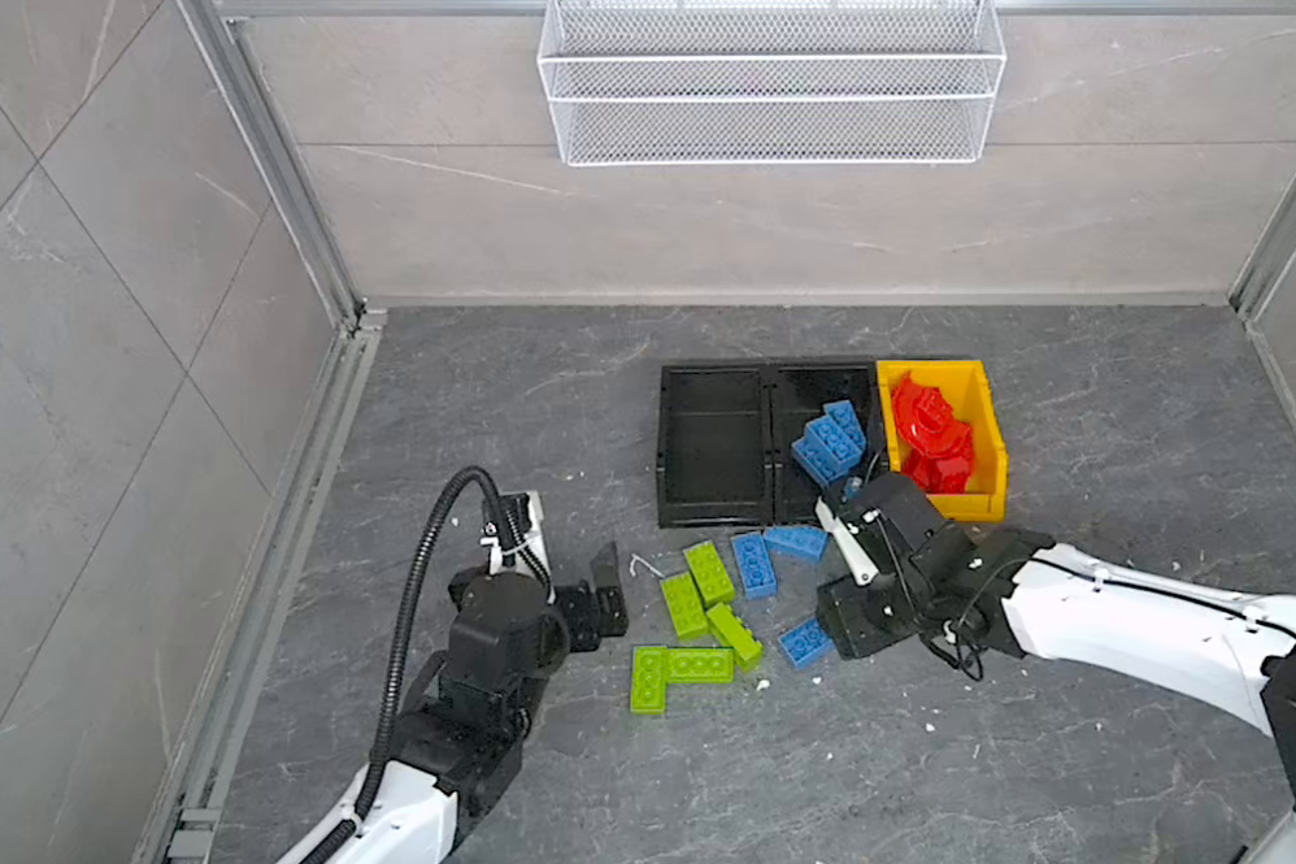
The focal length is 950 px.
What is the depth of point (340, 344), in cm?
126.1
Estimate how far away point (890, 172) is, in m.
1.117
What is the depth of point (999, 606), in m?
0.622
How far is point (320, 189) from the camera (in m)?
1.137
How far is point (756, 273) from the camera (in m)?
1.236
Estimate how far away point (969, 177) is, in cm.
112.9
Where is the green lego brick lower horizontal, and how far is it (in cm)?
(681, 665), 91.4 cm
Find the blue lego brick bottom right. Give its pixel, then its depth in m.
(842, 415), 1.085 m
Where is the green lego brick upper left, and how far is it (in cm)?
(690, 619), 93.5 cm
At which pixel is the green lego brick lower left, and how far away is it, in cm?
(648, 665), 92.0 cm
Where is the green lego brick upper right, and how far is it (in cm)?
(710, 577), 95.9 cm
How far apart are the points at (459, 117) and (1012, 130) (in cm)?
62.1
